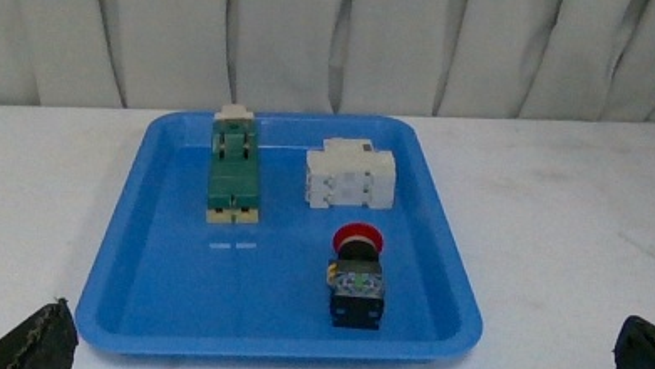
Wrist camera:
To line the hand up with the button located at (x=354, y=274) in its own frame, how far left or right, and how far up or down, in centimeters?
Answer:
right: 4.8 cm; down: 22.9 cm
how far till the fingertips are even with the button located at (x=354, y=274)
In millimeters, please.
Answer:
about 292 mm
